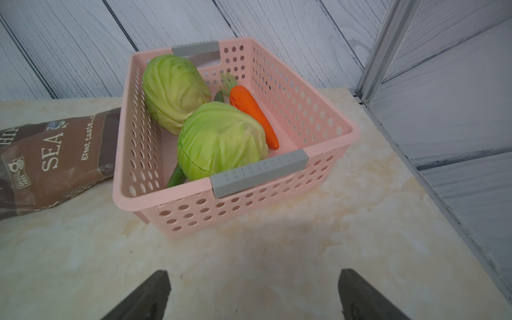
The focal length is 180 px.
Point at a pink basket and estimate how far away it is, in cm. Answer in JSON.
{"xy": [258, 173], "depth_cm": 13.3}
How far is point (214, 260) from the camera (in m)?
0.17
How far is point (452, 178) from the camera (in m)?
0.24
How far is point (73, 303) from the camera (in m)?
0.15
